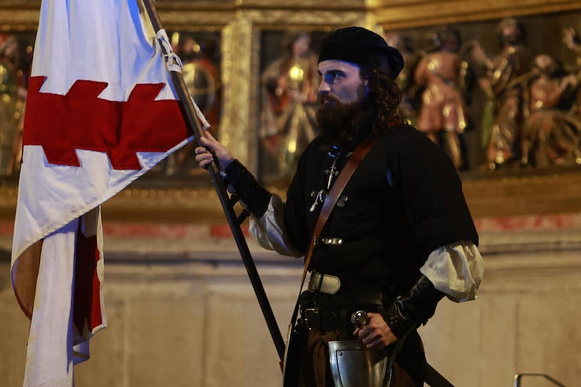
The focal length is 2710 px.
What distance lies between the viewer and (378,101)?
8394 millimetres

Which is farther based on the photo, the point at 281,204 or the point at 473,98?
the point at 473,98

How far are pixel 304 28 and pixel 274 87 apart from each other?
15.8 inches

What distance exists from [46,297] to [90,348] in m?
6.57

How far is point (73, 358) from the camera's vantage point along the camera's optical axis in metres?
9.57

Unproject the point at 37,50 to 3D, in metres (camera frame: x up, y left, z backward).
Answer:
(0.52, 0.92, -9.84)

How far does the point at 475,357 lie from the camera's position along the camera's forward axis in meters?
14.5

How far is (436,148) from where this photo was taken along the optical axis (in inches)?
324

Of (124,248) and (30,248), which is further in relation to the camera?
(124,248)

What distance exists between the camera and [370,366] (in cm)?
799

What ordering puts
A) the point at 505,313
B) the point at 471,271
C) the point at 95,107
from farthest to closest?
the point at 505,313 > the point at 95,107 > the point at 471,271

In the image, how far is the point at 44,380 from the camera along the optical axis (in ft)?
30.6

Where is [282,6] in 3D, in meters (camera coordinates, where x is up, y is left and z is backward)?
(1.11, 0.05, -16.16)

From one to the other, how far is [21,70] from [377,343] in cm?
912

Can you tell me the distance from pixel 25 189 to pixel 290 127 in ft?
21.4

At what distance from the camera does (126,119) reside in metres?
9.56

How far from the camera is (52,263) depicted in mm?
9499

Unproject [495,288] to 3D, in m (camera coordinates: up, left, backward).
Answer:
(-0.51, -1.10, -14.53)

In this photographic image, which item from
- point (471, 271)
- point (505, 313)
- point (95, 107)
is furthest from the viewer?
point (505, 313)

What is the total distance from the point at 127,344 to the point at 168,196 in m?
1.04

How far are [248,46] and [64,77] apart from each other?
6.66 m

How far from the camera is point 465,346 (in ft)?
47.8

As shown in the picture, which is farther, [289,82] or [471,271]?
[289,82]
